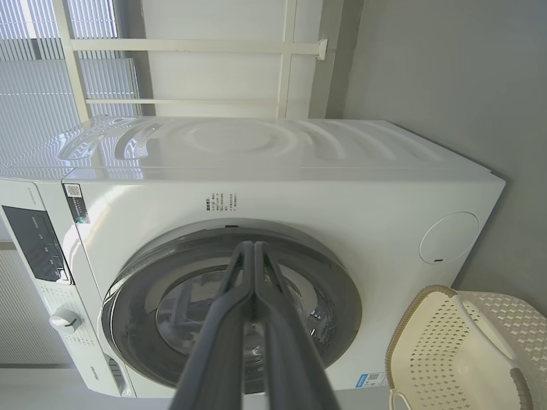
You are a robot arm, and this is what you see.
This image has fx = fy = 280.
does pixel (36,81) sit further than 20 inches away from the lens yep
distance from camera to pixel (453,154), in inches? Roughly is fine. I'd estimate 22 inches.
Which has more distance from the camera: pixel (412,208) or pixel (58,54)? I think pixel (58,54).
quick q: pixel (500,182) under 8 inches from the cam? nope
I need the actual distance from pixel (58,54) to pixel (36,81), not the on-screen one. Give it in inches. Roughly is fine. 5 inches
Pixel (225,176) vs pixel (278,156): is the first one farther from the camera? nope
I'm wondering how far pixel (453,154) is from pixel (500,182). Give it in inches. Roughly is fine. About 4 inches apart.
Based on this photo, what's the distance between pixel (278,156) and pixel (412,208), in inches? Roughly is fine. 9 inches or so.
